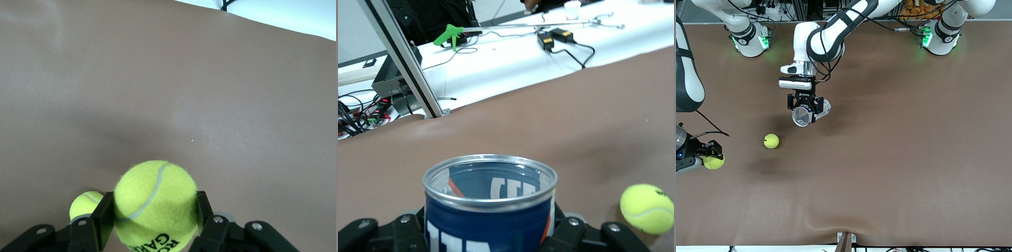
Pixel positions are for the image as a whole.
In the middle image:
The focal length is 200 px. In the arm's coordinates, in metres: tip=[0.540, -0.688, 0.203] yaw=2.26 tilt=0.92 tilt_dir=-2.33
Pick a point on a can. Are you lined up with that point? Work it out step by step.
Can: pixel (490, 209)
Spot straight below the gripper: (494, 204)
Offset right in the picture ≈ 0.017 m
Offset up in the picture ≈ -0.041 m
Picture right, in the arm's axes = (cos(yaw), sin(yaw)) = (cos(2.26), sin(2.26)) = (-0.636, 0.772)
Picture up, in the arm's axes = (-sin(yaw), cos(yaw)) = (-0.772, -0.636)
Move = offset right · picture right + offset up · picture up = 0.017 · (-0.636, 0.772) + (-0.041) · (-0.772, -0.636) = (0.021, 0.039) m
Goal = tip + move = (0.540, -0.688) + (0.021, 0.039) = (0.561, -0.649) m
Length of the move = √(0.021² + 0.039²) = 0.044 m
Lined up (within 0.02 m)? 0.044 ≥ 0.02, so no
